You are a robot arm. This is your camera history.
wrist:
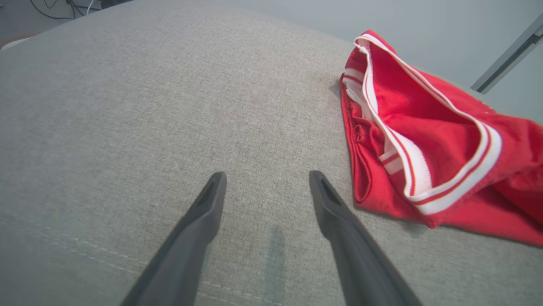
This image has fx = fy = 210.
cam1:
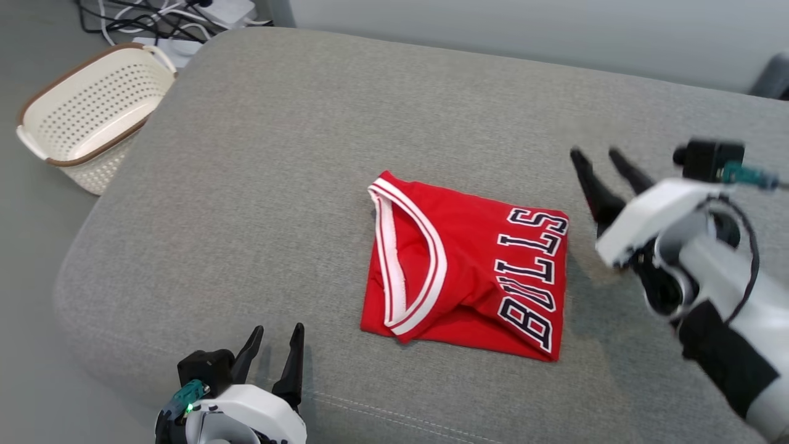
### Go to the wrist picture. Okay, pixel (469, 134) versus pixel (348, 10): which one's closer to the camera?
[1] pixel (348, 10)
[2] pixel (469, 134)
[2] pixel (469, 134)

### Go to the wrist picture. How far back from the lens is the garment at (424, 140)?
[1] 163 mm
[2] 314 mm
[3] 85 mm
[1] 163 mm

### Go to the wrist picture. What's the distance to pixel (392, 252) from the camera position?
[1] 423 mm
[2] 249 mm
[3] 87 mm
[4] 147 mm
[4] 147 mm

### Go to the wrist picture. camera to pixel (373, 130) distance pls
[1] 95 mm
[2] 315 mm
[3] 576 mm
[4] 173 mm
[4] 173 mm

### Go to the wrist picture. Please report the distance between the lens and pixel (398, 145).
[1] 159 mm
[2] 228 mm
[1] 159 mm

